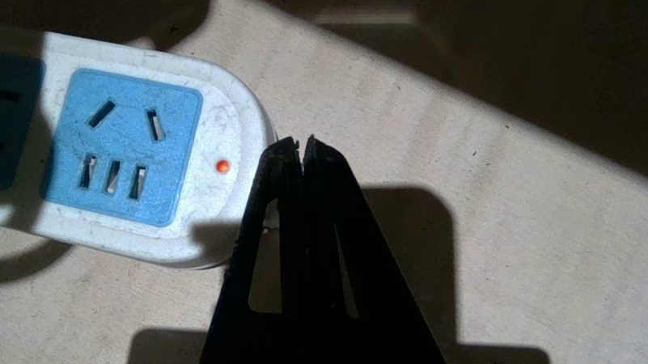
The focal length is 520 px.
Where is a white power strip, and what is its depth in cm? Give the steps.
Pixel: (192, 239)
Edges: (28, 231), (67, 35)
Size in the image = √((67 - 28)² + (231 - 35)²) = 200 px
Actual size ≈ 5.0 cm
Depth = focal length · actual size / size in the image = 520 · 5.0 / 200 = 13.0 cm
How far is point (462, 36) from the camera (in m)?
0.157
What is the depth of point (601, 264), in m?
0.139
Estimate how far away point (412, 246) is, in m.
0.147
